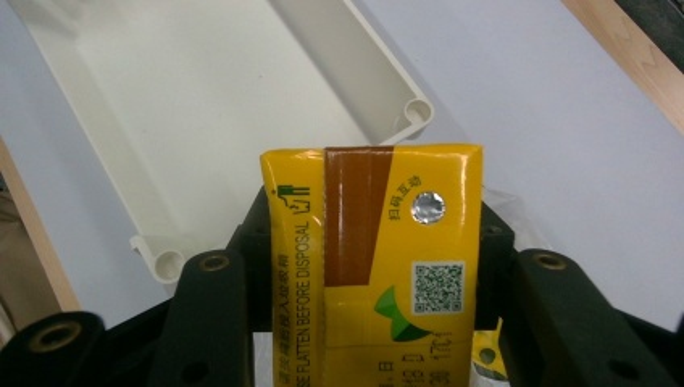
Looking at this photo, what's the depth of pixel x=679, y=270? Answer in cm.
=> 27.8 cm
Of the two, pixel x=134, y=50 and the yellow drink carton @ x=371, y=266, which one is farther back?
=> pixel x=134, y=50
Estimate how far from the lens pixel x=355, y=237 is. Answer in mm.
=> 73 mm
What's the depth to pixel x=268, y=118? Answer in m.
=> 0.296 m
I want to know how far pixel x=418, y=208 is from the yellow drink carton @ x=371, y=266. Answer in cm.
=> 1.6 cm
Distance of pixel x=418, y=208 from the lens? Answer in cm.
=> 7.2 cm
